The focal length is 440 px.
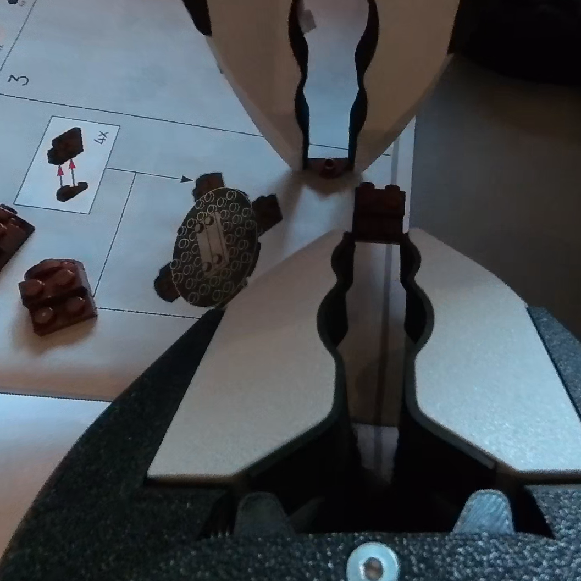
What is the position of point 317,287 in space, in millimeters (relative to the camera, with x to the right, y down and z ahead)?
(7, -1, 102)

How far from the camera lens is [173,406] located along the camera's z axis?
0.081 meters

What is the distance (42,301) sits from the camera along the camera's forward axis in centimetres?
14.7

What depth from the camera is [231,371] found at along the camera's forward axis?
8.5 cm

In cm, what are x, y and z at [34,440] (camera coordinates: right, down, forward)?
(-6.7, 4.0, 14.0)

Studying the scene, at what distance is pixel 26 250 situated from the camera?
16.0cm

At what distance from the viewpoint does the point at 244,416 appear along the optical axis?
0.251 feet

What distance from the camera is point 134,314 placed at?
0.152 metres

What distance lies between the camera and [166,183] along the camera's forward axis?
166mm

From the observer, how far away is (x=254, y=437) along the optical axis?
7.3 centimetres

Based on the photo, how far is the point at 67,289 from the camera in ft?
0.485

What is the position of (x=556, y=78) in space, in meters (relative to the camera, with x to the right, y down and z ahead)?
(0.120, -0.096, 0.175)
